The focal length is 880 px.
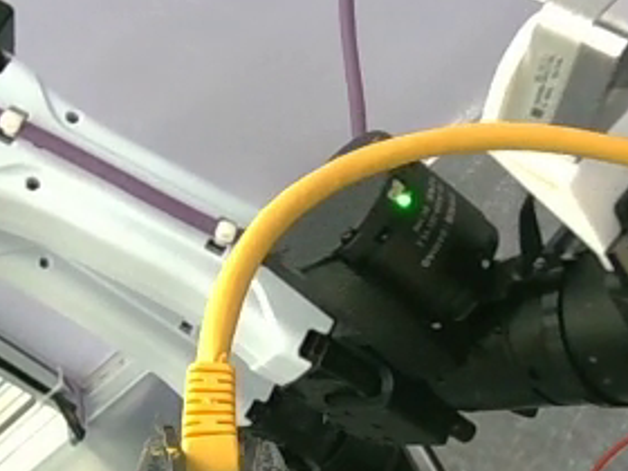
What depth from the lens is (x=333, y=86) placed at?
31.69 inches

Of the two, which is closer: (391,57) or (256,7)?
(256,7)

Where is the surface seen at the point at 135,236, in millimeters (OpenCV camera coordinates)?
(-72, 1, 351)

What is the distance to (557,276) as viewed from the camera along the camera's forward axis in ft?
0.95

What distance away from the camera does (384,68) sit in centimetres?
81.6

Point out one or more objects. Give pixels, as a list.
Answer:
- yellow cable (418, 149)

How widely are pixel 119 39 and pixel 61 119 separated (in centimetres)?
38.3

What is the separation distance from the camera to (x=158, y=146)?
783 mm

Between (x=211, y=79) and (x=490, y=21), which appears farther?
(x=490, y=21)

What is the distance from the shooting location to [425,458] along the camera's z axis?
1.972ft

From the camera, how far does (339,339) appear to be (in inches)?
14.01

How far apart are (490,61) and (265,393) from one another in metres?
0.47

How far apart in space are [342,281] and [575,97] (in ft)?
0.31

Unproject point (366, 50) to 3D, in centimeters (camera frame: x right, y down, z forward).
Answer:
(4.4, -16.1, 80.1)

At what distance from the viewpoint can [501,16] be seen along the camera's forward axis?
2.708 ft

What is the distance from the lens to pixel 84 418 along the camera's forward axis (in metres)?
0.87

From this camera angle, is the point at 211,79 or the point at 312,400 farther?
the point at 211,79

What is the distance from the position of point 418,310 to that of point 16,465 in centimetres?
71.8
